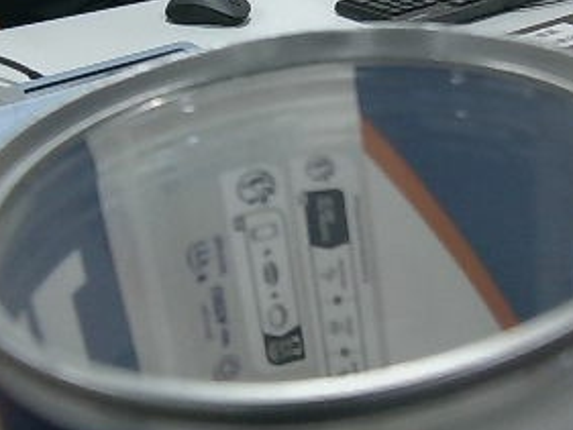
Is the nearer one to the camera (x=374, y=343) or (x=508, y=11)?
(x=374, y=343)

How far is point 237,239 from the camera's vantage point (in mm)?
179

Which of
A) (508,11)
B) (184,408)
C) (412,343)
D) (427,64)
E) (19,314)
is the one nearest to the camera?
(184,408)

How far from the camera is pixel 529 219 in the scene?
16.8 centimetres

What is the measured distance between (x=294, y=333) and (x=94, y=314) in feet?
0.14

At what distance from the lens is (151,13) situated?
3.927 feet

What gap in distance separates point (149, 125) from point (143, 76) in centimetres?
6.3

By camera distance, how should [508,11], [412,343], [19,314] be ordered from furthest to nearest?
[508,11] → [412,343] → [19,314]

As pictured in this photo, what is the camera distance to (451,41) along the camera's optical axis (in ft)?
0.53

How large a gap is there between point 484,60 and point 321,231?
46mm

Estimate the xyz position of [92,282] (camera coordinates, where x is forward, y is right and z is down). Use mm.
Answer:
(162, -33, 11)

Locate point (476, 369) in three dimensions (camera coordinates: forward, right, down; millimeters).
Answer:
(100, 20, 16)

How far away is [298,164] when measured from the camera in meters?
0.18

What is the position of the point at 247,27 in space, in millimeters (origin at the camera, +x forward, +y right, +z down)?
(1132, -47, -227)

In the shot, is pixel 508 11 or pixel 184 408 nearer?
pixel 184 408

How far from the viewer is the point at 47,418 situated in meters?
0.11

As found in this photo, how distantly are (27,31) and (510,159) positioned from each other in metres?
1.06

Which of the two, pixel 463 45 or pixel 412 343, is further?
pixel 412 343

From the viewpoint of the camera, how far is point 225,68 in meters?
0.21

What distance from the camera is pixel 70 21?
46.08 inches

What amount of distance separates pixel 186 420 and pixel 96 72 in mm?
867

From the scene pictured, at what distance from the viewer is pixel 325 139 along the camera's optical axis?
0.580 ft

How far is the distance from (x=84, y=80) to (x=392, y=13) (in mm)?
394
